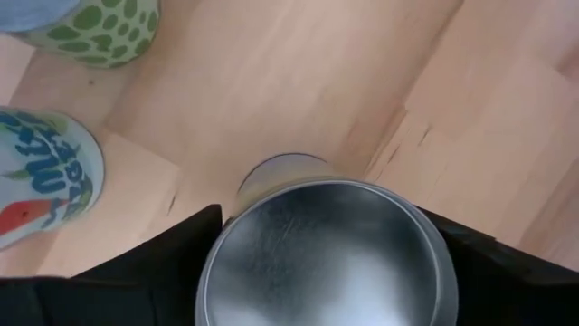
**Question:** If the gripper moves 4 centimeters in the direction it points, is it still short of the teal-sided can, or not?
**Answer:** No.

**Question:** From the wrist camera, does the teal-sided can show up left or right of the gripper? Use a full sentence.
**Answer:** The lateral correction needed for the teal-sided can is to the left.

